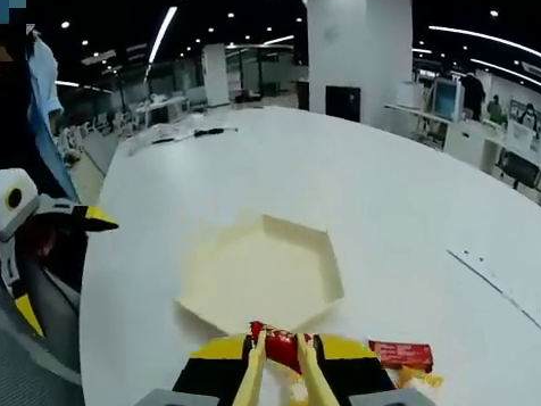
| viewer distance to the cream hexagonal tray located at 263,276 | 31 cm |
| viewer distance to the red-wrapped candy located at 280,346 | 11 cm |
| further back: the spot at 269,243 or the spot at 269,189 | the spot at 269,189 |
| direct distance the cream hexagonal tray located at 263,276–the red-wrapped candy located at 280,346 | 20 cm |
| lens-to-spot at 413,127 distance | 258 cm |
